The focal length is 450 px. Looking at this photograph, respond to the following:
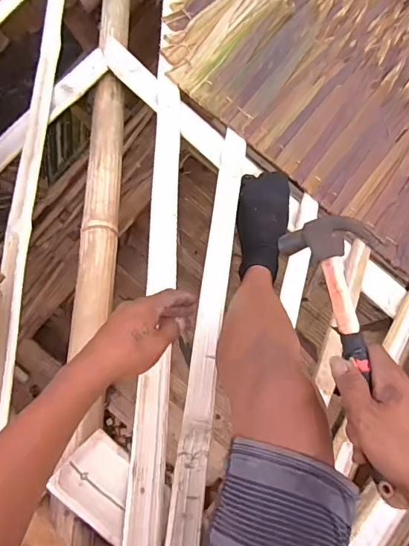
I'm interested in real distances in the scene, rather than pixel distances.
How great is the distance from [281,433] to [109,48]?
0.802 meters

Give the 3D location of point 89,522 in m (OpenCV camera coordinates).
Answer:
(-0.128, 0.279, 0.536)

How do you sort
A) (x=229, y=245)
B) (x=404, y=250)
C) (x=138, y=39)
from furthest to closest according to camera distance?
1. (x=138, y=39)
2. (x=404, y=250)
3. (x=229, y=245)

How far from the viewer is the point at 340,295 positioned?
41.0 cm

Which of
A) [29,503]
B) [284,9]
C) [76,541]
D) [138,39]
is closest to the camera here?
[29,503]

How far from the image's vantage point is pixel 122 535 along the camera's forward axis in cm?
52.7

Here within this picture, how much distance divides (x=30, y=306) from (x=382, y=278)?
2.371 meters

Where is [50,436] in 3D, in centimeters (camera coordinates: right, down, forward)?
(-12.1, 12.9, 37.7)

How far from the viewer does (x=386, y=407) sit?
0.346 meters

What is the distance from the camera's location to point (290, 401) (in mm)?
418

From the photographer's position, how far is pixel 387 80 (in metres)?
0.966

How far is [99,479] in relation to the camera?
0.552 metres

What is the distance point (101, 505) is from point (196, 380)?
7.00 inches

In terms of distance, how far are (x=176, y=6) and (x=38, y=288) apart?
2118mm

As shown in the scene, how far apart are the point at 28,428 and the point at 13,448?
18 millimetres

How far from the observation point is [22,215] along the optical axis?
0.727 meters

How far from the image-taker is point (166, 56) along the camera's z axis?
885 millimetres

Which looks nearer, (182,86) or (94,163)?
(94,163)

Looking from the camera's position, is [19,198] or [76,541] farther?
[19,198]

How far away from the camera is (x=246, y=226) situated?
2.600ft

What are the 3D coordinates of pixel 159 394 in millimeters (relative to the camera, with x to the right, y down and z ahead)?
(-56, 154, 591)

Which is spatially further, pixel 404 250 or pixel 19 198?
pixel 404 250

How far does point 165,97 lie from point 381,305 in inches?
21.90
